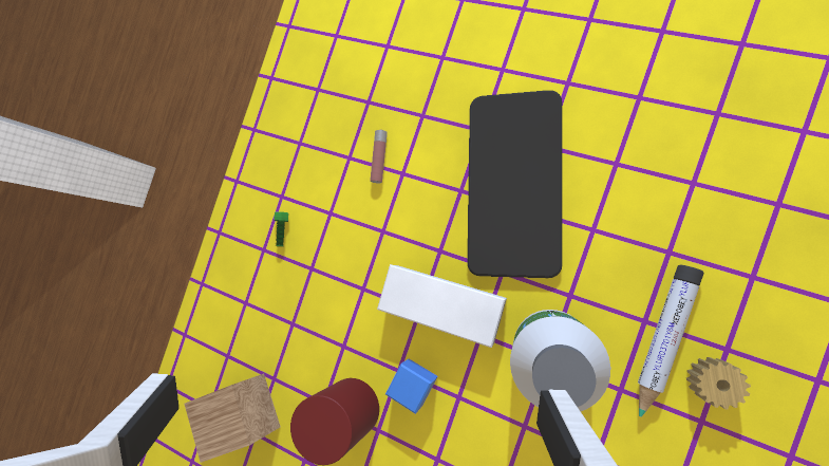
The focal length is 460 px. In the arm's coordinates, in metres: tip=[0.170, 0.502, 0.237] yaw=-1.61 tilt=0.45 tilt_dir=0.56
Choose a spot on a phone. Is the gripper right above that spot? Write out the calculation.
Phone: pixel (515, 185)
Spot straight below the gripper: (468, 321)
Offset right in the image ~ 0.032 m
Offset up in the image ~ 0.104 m
Image right, in the arm's axes = (cos(yaw), sin(yaw)) = (cos(-1.61), sin(-1.61)) = (-0.039, -0.999)
Image up, in the arm's axes = (-sin(yaw), cos(yaw)) = (0.999, -0.039)
Move = offset right * image right + offset up * image up = 0.032 * (-0.039, -0.999) + 0.104 * (0.999, -0.039) = (0.103, -0.036) m
New position = tip + move = (0.170, 0.502) + (0.103, -0.036) = (0.273, 0.466) m
Length of the move = sqrt(0.103**2 + (-0.036)**2) = 0.109 m
Lined up (within 0.02 m)? 0.109 >= 0.02, so no
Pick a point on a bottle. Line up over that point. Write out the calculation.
Bottle: pixel (559, 358)
Spot straight below the gripper: (468, 321)
Offset right in the image ~ 0.056 m
Offset up in the image ~ -0.008 m
Image right, in the arm's axes = (cos(yaw), sin(yaw)) = (cos(-1.61), sin(-1.61)) = (-0.039, -0.999)
Image up, in the arm's axes = (-sin(yaw), cos(yaw)) = (0.999, -0.039)
Move = offset right * image right + offset up * image up = 0.056 * (-0.039, -0.999) + (-0.008) * (0.999, -0.039) = (-0.010, -0.056) m
New position = tip + move = (0.170, 0.502) + (-0.010, -0.056) = (0.160, 0.446) m
Length of the move = sqrt((-0.010)**2 + (-0.056)**2) = 0.057 m
Lined up already (within 0.02 m)? 0.057 >= 0.02, so no
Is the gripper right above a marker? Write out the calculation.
Marker: pixel (667, 335)
Spot straight below the gripper: (468, 321)
Offset right in the image ~ 0.131 m
Offset up in the image ~ -0.002 m
Image right, in the arm's axes = (cos(yaw), sin(yaw)) = (cos(-1.61), sin(-1.61)) = (-0.039, -0.999)
Image up, in the arm's axes = (-sin(yaw), cos(yaw)) = (0.999, -0.039)
Move = offset right * image right + offset up * image up = 0.131 * (-0.039, -0.999) + (-0.002) * (0.999, -0.039) = (-0.007, -0.131) m
New position = tip + move = (0.170, 0.502) + (-0.007, -0.131) = (0.163, 0.371) m
Length of the move = sqrt((-0.007)**2 + (-0.131)**2) = 0.131 m
Lined up (within 0.02 m)? 0.131 >= 0.02, so no
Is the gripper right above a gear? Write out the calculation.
Gear: pixel (724, 388)
Spot straight below the gripper: (468, 321)
Offset right in the image ~ 0.163 m
Offset up in the image ~ -0.034 m
Image right, in the arm's axes = (cos(yaw), sin(yaw)) = (cos(-1.61), sin(-1.61)) = (-0.039, -0.999)
Image up, in the arm's axes = (-sin(yaw), cos(yaw)) = (0.999, -0.039)
Move = offset right * image right + offset up * image up = 0.163 * (-0.039, -0.999) + (-0.034) * (0.999, -0.039) = (-0.040, -0.162) m
New position = tip + move = (0.170, 0.502) + (-0.040, -0.162) = (0.130, 0.340) m
Length of the move = sqrt((-0.040)**2 + (-0.162)**2) = 0.167 m
Lined up (within 0.02 m)? 0.167 >= 0.02, so no
